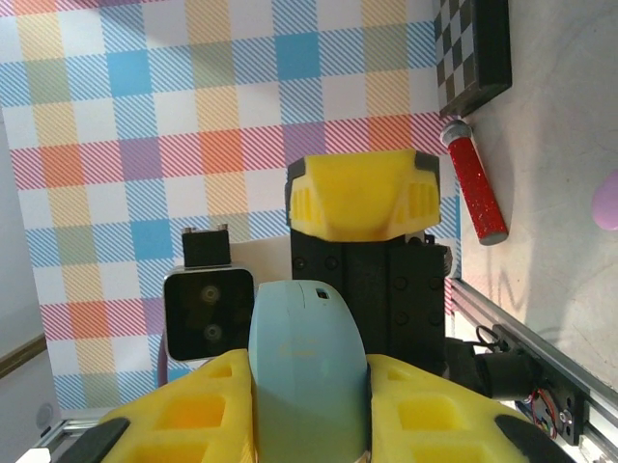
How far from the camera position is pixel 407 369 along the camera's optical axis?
8.0 cm

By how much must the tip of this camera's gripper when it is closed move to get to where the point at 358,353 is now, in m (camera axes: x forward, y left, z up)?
(-0.009, -0.011, 0.008)

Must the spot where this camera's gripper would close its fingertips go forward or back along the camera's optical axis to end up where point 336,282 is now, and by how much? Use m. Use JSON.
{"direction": "forward", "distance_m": 0.080}

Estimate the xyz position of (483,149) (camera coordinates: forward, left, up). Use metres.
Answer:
(0.608, -0.288, 0.135)

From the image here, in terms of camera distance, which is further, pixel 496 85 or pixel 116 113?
pixel 116 113

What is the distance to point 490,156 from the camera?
23.11 inches

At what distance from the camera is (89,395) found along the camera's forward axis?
35.47 inches

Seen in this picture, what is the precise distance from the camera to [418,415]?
70 millimetres

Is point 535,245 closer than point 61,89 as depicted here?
Yes

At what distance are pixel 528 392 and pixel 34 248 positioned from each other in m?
0.988

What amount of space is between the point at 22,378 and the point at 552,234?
2.595m

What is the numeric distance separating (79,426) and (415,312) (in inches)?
40.15

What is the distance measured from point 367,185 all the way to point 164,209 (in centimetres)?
78.4

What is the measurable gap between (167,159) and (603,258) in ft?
2.457

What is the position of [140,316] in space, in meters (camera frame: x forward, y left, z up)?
(0.859, 0.373, -0.191)

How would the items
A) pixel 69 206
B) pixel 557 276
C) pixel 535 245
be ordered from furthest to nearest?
pixel 69 206 > pixel 535 245 > pixel 557 276

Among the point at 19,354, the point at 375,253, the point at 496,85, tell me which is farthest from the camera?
the point at 19,354

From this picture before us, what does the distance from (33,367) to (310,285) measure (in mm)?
2676

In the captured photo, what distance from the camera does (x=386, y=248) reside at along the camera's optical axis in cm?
16.7

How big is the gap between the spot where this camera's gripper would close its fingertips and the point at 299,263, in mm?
86

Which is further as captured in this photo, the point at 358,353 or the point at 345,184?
the point at 345,184

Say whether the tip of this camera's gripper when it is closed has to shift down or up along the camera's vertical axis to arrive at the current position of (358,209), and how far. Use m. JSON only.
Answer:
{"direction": "up", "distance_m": 0.041}

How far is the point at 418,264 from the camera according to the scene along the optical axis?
16.3 centimetres

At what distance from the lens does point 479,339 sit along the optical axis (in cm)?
64.7

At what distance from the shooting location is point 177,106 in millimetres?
785

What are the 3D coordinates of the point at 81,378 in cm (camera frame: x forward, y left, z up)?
(89.5, 53.1, -34.8)

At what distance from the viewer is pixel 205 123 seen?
0.787 meters
